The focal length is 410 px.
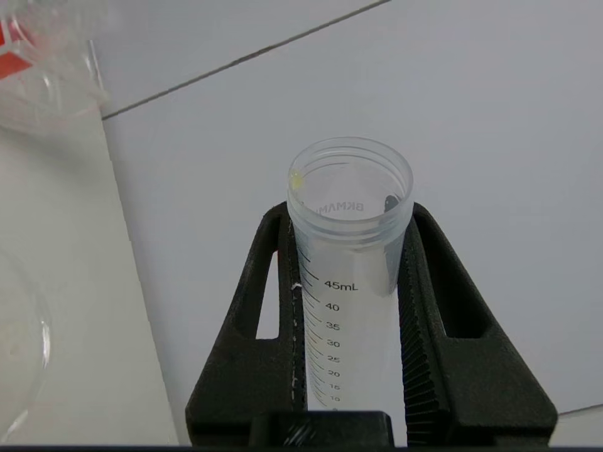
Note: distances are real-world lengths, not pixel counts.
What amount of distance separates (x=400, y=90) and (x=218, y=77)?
184 mm

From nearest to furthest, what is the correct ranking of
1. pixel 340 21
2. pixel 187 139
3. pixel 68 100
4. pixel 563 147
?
1. pixel 68 100
2. pixel 563 147
3. pixel 340 21
4. pixel 187 139

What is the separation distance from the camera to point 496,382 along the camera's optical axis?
3.76 inches

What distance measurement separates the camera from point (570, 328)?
1.081 ft

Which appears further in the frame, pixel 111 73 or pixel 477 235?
pixel 111 73

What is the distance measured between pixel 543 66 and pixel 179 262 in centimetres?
38.2

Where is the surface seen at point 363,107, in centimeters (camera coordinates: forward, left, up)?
(38.5, -5.8, 11.1)

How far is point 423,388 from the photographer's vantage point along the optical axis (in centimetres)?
10.7

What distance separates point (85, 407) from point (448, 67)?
40.6cm

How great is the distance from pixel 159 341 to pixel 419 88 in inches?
13.78

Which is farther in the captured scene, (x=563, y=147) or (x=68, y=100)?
(x=563, y=147)

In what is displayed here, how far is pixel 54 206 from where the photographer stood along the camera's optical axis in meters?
0.331

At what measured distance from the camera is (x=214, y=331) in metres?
0.402

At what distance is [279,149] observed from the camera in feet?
1.317

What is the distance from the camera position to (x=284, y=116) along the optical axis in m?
0.402

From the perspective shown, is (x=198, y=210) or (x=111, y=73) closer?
(x=198, y=210)

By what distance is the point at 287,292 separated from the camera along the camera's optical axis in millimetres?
132

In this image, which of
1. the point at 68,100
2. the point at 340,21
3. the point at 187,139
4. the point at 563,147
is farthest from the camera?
the point at 187,139

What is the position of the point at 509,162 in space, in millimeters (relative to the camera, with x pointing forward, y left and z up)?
(351, -181, 56)

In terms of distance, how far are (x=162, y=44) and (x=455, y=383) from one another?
0.452 meters

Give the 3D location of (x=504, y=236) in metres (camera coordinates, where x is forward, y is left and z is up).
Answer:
(0.347, -0.175, -0.010)

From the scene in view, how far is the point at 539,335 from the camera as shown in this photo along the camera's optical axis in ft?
1.098

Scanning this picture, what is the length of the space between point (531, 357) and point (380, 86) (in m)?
0.273
